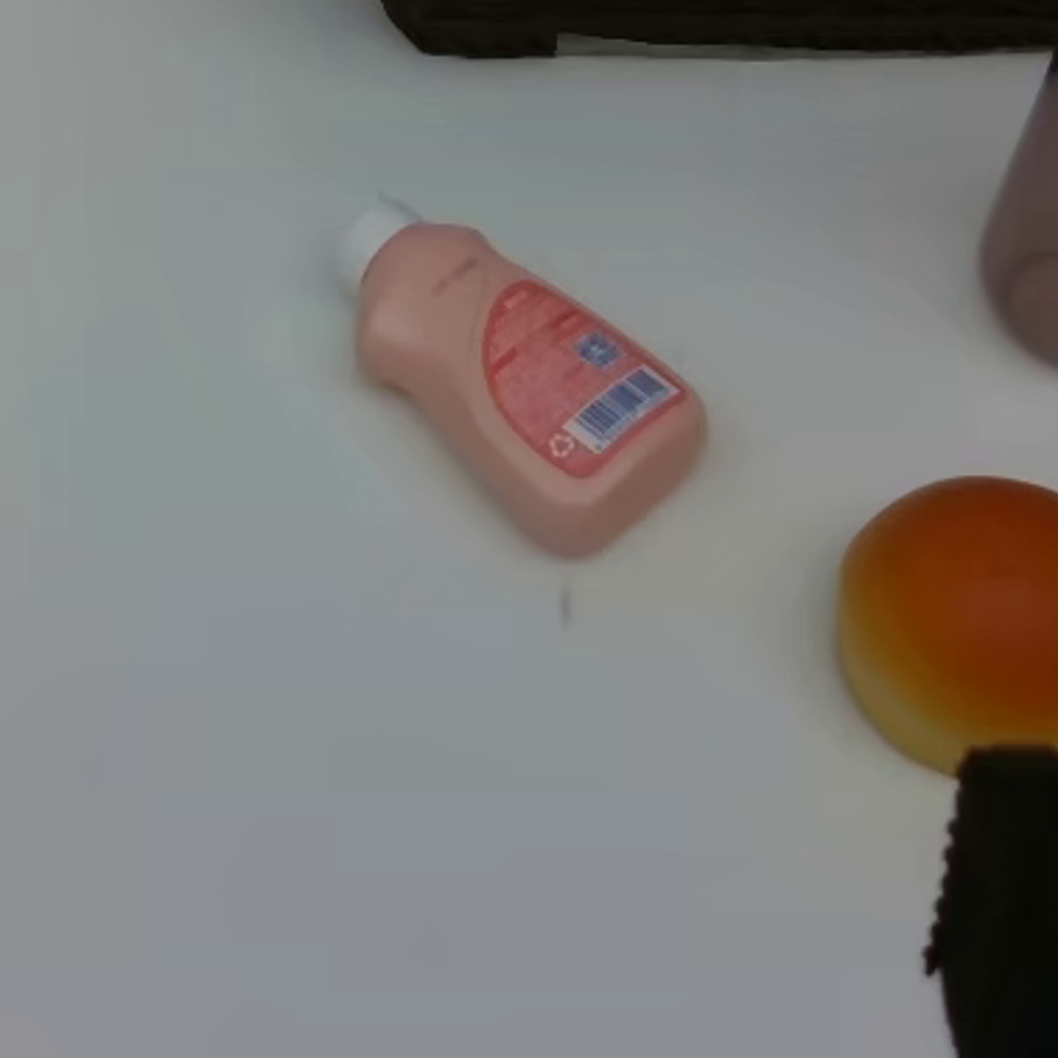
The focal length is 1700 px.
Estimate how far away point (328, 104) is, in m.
0.52
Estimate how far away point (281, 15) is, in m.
0.54
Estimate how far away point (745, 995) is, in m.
0.36
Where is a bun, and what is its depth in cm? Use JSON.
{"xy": [995, 608], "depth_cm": 36.5}
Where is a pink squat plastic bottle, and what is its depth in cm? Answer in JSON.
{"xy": [552, 407], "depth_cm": 41.1}
